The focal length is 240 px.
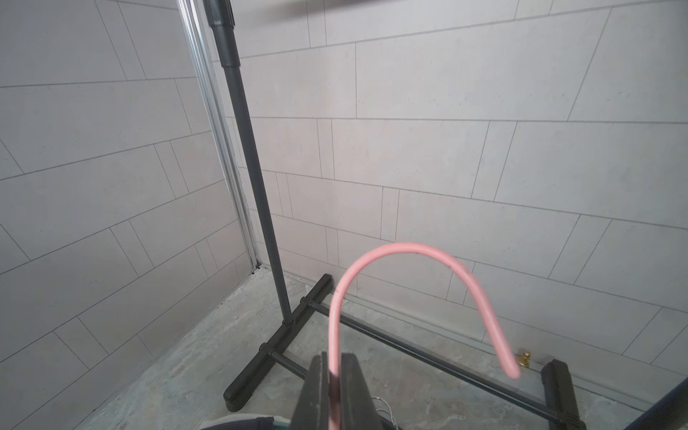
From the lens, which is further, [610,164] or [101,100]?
[101,100]

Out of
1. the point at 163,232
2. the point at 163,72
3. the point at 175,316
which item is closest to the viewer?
the point at 163,72

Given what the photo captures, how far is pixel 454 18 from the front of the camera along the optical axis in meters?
0.347

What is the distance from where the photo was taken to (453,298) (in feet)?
1.847

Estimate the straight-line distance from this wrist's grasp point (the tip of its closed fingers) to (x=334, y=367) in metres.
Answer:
0.007

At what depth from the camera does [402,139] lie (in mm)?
456

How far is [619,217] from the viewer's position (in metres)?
0.370

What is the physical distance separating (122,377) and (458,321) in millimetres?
827

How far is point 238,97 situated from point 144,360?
665mm

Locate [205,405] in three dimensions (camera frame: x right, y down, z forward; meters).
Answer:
(-0.265, 0.343, 0.500)

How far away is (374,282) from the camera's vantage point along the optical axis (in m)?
0.648

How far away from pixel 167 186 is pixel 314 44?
18.04 inches

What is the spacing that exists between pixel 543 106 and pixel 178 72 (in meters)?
0.720

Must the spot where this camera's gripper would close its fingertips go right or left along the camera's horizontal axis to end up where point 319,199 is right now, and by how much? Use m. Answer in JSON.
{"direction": "left", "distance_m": 0.036}

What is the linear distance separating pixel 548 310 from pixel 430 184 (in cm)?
33.3

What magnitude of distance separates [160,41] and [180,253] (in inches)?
18.08

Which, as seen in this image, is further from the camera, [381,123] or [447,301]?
[447,301]

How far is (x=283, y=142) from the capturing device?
0.580 m

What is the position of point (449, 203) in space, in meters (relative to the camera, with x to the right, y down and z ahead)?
(0.227, -0.044, 0.471)

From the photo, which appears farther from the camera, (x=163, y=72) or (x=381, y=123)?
(x=163, y=72)

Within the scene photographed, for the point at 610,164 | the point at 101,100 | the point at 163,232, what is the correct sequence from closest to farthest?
the point at 610,164 < the point at 101,100 < the point at 163,232

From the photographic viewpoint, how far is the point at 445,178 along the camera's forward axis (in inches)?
17.80

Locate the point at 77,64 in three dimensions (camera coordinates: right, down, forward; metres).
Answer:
(-0.457, -0.273, 0.431)

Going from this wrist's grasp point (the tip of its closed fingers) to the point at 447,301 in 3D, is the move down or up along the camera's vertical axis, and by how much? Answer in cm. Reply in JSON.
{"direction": "down", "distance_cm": 11.2}

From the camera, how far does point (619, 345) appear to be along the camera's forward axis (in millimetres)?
449

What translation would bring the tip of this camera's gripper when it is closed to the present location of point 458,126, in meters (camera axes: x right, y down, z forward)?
(0.210, -0.210, 0.311)

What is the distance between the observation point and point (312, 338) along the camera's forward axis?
615mm
